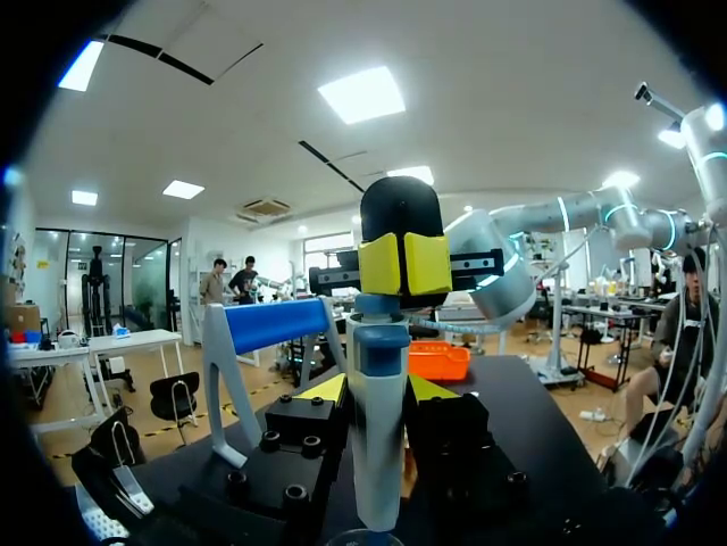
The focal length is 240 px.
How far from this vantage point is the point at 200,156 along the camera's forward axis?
1969 mm

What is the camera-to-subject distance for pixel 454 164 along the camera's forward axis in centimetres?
288.4

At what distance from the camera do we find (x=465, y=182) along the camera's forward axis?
3.465m

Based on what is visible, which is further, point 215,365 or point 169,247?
point 169,247

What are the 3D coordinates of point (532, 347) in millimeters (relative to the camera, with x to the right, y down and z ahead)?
(2500, 1004, 3159)

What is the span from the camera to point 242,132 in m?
1.809

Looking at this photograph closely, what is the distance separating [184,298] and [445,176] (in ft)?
17.083

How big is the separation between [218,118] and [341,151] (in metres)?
1.486

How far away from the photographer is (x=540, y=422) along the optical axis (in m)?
0.350

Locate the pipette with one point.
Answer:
(378, 433)

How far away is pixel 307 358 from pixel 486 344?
12.166ft

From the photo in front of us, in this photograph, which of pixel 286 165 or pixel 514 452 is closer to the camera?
pixel 514 452

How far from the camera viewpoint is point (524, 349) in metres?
3.095

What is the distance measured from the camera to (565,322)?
4.130m

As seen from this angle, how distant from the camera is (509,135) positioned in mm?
2033

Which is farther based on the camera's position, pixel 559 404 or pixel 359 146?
pixel 359 146

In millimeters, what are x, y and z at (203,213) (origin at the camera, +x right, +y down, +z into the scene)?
(-3364, -1398, 3722)

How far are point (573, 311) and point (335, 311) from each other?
276.6cm
